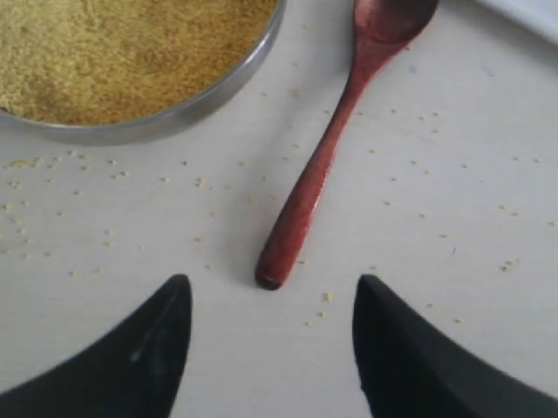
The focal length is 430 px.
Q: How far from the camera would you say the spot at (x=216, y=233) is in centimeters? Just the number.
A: 20.0
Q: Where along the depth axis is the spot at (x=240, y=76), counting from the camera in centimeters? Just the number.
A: 15.1
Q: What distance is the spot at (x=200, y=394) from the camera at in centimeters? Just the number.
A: 18.5
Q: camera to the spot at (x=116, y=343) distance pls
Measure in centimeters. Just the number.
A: 8.1
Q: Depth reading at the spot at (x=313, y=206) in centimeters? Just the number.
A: 20.1
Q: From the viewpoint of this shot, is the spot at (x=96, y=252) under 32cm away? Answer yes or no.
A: Yes.
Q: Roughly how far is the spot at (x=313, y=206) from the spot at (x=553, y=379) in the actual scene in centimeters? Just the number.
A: 12.8
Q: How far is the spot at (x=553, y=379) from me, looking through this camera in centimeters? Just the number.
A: 18.9
